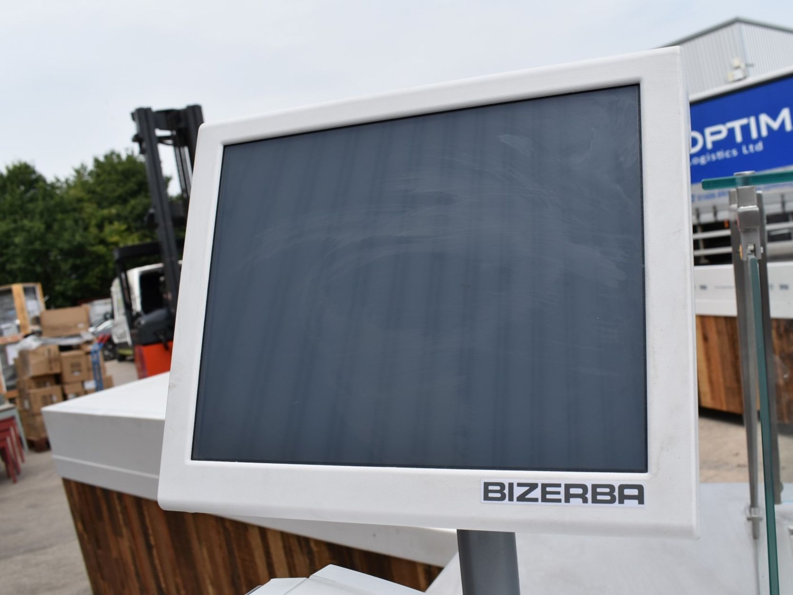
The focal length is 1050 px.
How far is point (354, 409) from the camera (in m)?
0.73
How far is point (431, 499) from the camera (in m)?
0.70
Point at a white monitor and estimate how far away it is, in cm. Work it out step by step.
Position in the image: (444, 308)
Opposite edges: (170, 381), (689, 250)
Apparent size = √((689 − 170)² + (381 − 250)²) = 535 px
Actual size ≈ 36.7 cm
Distance = focal length × actual size ÷ apparent size = 1050 × 36.7 ÷ 535 = 72.0 cm
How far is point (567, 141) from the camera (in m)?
0.72
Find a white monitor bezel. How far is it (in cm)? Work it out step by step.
Position in the image: (465, 486)
Opposite edges: (161, 475), (688, 234)
Apparent size = √((688 − 161)² + (475 − 234)²) = 579 px
Actual size ≈ 38.9 cm
Distance = focal length × actual size ÷ apparent size = 1050 × 38.9 ÷ 579 = 70.5 cm
